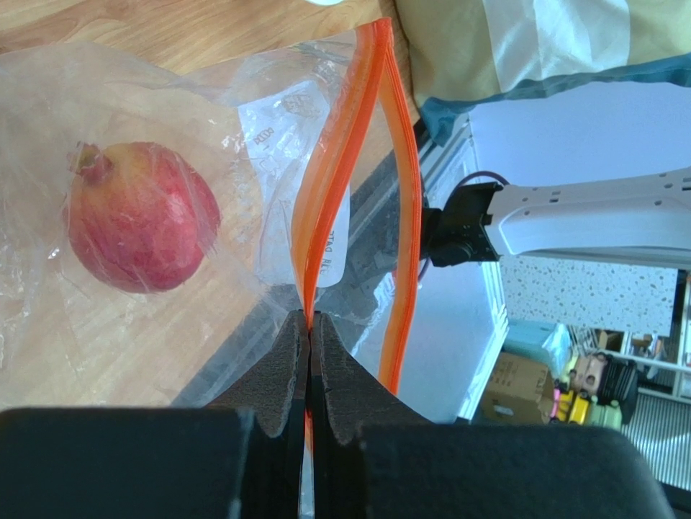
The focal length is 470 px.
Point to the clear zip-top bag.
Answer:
(8, 163)

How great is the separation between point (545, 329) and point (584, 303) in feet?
2.742

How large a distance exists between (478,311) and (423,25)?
570mm

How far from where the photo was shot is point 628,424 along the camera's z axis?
3.714 meters

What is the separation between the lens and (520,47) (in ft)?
1.776

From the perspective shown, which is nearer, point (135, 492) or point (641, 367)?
point (135, 492)

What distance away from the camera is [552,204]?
1.552 ft

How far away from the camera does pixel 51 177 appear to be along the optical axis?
0.919 ft

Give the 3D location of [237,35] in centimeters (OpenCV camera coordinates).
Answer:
(-9.3, -19.0, 39.2)

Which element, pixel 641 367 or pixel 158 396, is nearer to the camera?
pixel 158 396

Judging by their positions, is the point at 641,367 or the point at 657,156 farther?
the point at 641,367

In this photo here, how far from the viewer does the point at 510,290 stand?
8.884ft

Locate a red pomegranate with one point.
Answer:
[143,216]

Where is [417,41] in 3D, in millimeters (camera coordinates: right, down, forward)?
(88, -272, 591)

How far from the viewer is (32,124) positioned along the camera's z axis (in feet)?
0.881

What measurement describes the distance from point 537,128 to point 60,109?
714 mm

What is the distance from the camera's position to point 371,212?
22.79 inches

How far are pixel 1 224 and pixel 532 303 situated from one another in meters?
2.756

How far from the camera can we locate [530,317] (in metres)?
2.771

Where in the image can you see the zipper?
(326,195)
